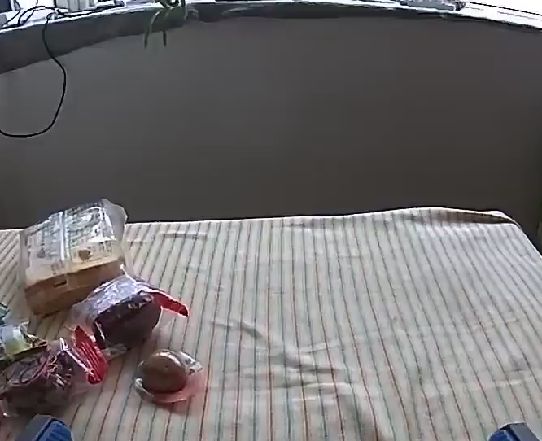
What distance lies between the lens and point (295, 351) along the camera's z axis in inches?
12.14

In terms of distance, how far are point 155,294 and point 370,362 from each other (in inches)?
5.66

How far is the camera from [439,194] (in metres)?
0.875

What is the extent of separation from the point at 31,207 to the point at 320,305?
2.356 feet

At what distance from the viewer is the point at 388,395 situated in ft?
0.886

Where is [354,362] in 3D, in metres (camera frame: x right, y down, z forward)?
(0.052, 0.087, 0.299)

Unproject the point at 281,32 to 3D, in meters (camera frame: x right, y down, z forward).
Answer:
(0.017, -0.302, 0.765)

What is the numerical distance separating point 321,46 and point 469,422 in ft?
2.156

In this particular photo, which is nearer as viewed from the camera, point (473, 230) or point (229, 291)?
point (229, 291)

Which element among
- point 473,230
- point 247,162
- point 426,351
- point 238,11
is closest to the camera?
point 426,351

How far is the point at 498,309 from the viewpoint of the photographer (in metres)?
0.336

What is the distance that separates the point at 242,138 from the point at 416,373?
60.8cm

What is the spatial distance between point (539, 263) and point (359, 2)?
1.760 ft

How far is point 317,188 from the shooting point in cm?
86.8

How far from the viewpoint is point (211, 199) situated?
87.5 cm

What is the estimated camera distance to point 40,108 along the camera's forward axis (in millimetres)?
802

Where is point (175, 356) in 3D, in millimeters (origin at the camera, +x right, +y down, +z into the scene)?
(-57, 79, 284)

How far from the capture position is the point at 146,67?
2.564 ft

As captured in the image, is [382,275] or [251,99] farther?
[251,99]

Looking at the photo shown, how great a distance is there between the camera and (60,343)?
0.872 ft

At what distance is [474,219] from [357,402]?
0.273 m

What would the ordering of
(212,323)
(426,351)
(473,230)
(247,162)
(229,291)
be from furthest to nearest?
(247,162) > (473,230) > (229,291) > (212,323) > (426,351)
